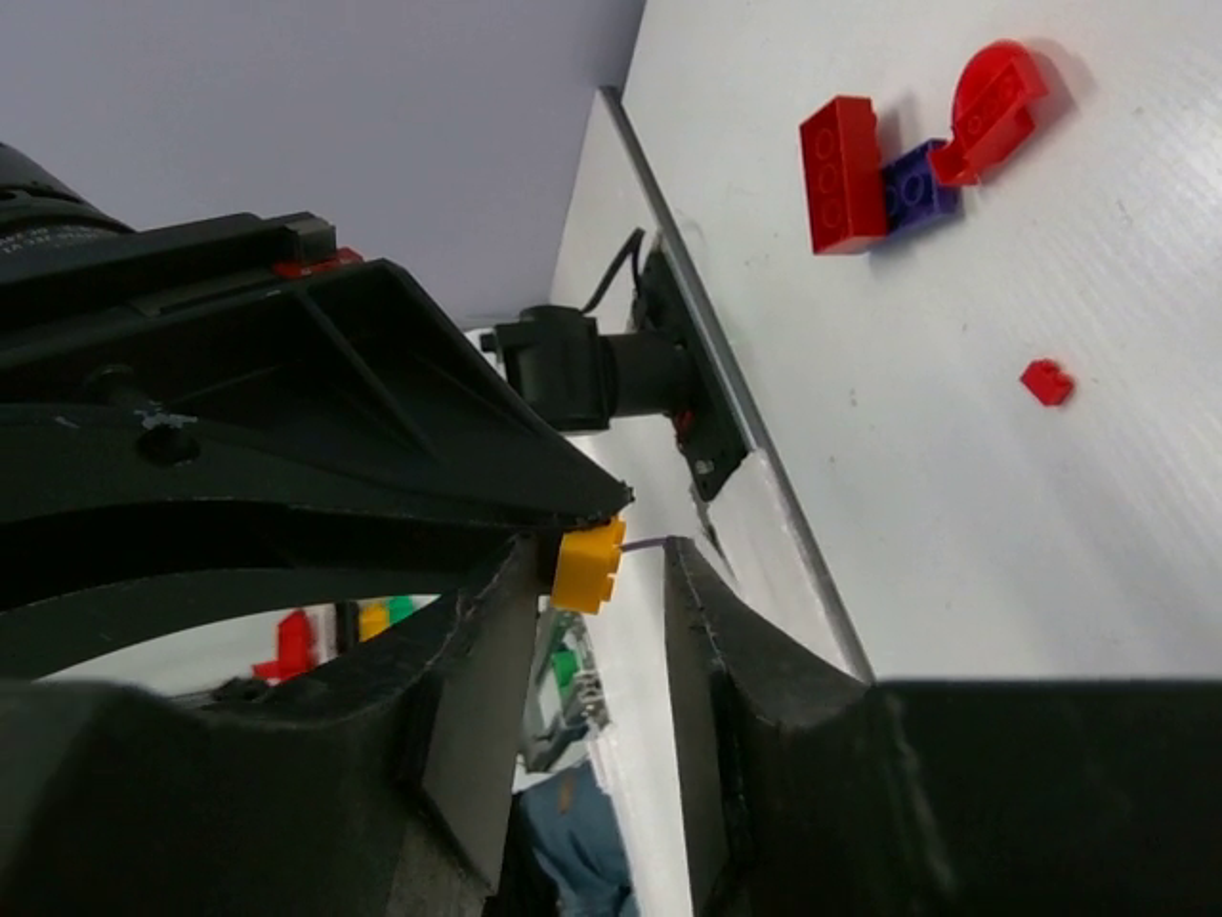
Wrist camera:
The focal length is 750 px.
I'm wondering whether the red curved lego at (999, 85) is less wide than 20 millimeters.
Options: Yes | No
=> No
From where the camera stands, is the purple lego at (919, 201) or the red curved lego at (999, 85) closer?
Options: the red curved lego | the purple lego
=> the red curved lego
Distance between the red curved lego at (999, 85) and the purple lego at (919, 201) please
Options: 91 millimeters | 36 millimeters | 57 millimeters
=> 57 millimeters
